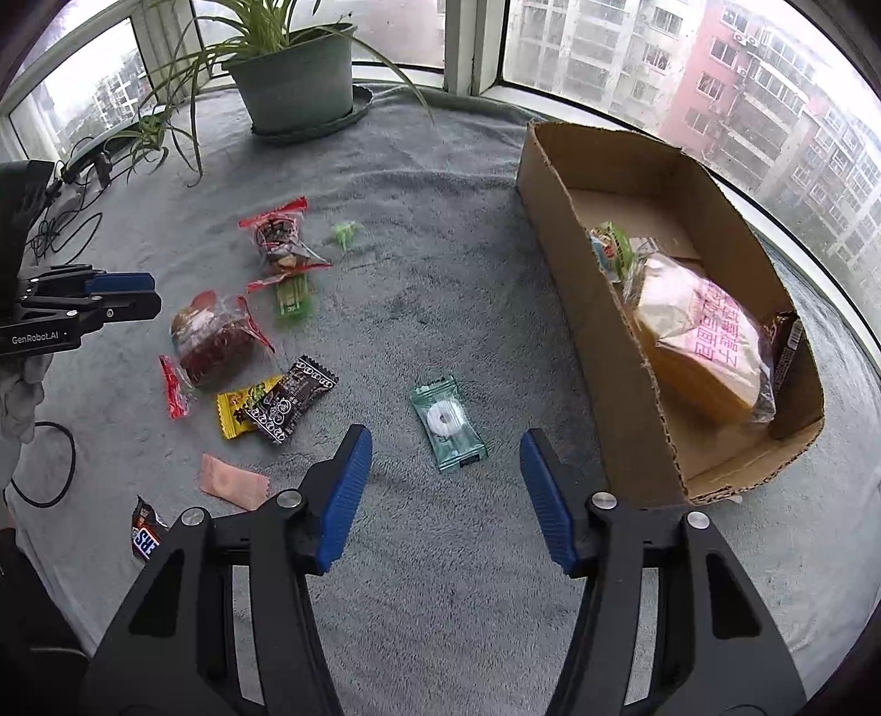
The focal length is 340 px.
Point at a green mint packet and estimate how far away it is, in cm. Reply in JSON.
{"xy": [457, 446], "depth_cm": 15.9}
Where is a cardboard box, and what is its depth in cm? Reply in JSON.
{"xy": [579, 177], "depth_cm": 24.0}
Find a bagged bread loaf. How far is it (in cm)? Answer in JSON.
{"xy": [702, 344], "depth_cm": 14.1}
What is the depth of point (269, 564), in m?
0.051
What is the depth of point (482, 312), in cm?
19.8
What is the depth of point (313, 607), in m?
0.122
